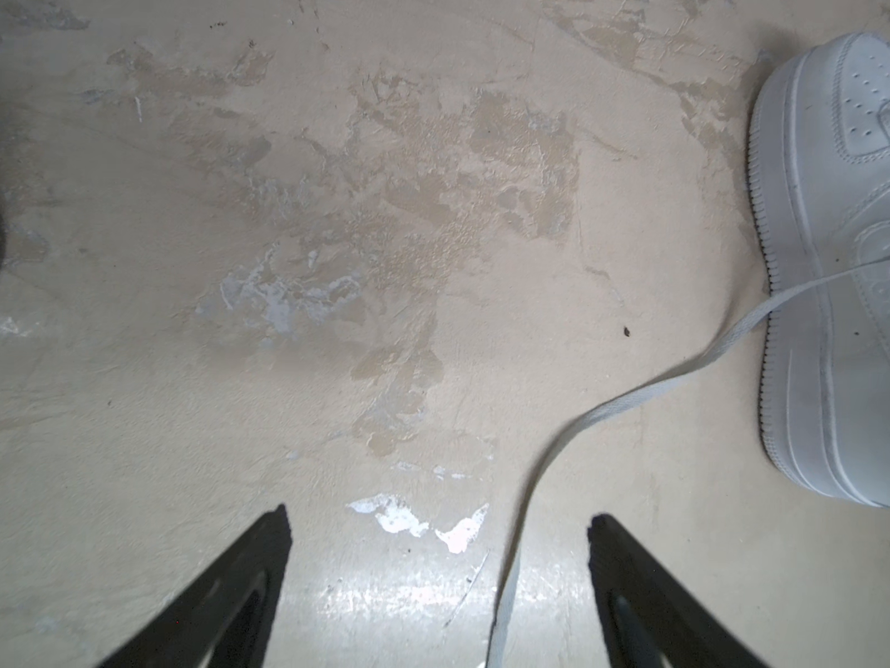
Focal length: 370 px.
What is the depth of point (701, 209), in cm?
25.6
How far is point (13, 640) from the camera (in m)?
0.15
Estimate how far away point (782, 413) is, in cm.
23.7
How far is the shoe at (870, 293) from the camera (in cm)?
20.8
